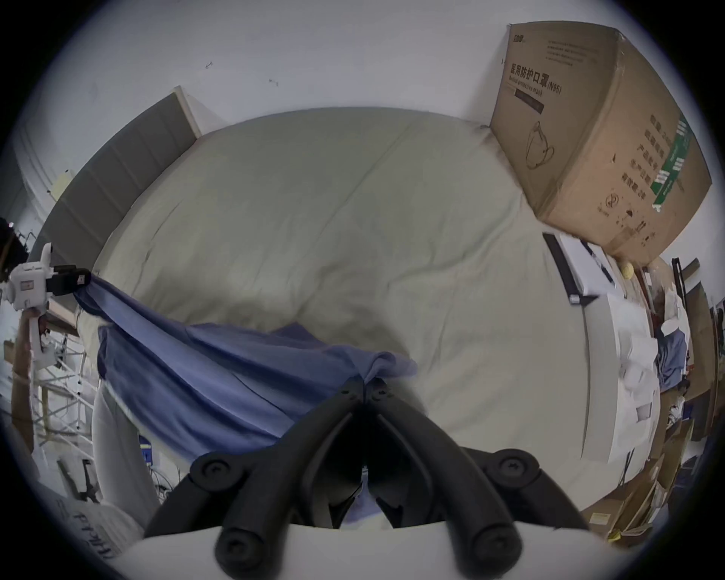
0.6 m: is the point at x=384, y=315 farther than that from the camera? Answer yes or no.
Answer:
No
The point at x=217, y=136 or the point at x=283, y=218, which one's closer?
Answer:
The point at x=283, y=218 sits closer.
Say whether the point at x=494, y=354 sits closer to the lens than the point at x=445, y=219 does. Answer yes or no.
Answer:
Yes
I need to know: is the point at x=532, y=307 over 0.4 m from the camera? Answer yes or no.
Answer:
No
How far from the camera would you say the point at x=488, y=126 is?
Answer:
Roughly 0.604 m.
